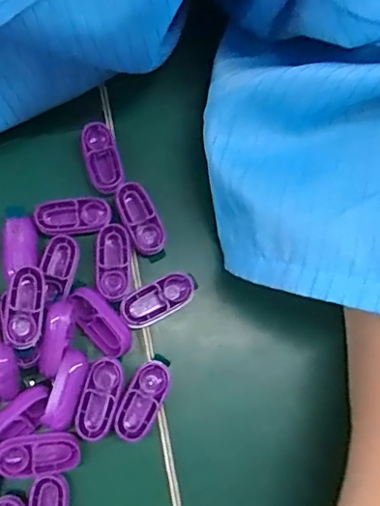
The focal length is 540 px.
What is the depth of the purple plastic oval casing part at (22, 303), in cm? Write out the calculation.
Endpoints: (27, 266), (21, 349)
Real span ≈ 3.5 cm
Span in pixels = √((27 - 21)² + (349 - 266)²) = 83 px
Distance from the camera = focal length × real span / span in pixels = 540 × 3.5 / 83 = 22.8 cm
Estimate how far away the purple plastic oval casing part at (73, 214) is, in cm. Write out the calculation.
Endpoints: (34, 220), (112, 212)
Real span ≈ 3.6 cm
Span in pixels = √((112 - 34)² + (220 - 212)²) = 78 px
Distance from the camera = focal length × real span / span in pixels = 540 × 3.6 / 78 = 24.9 cm
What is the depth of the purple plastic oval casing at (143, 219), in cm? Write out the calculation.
Endpoints: (123, 183), (158, 254)
Real span ≈ 3.6 cm
Span in pixels = √((158 - 123)² + (254 - 183)²) = 79 px
Distance from the camera = focal length × real span / span in pixels = 540 × 3.6 / 79 = 24.6 cm
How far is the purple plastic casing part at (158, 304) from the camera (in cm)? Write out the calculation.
Endpoints: (123, 318), (194, 279)
Real span ≈ 3.6 cm
Span in pixels = √((194 - 123)² + (318 - 279)²) = 81 px
Distance from the camera = focal length × real span / span in pixels = 540 × 3.6 / 81 = 24.0 cm
